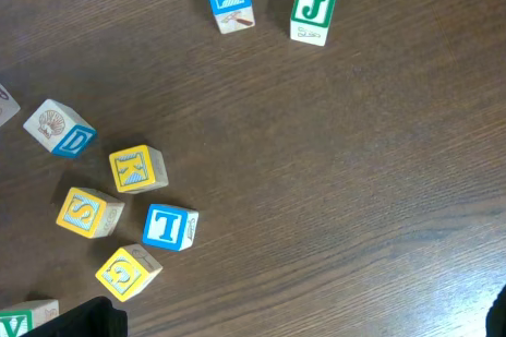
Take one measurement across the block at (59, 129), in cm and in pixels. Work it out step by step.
Real size ≈ 3.4 cm
Opposite edges: (45, 146), (75, 112)
Apparent size = √((75 − 45)² + (146 − 112)²) = 45 px
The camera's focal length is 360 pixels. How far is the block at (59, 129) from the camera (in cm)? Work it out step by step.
Distance from the camera = focal length × real size / apparent size = 360 × 3.4 / 45 = 27.2 cm
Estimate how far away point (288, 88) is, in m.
0.30
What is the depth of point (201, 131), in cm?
30.0
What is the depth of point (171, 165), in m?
0.30
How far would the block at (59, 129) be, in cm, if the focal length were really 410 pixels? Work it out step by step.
Distance from the camera = focal length × real size / apparent size = 410 × 3.4 / 45 = 31.0 cm
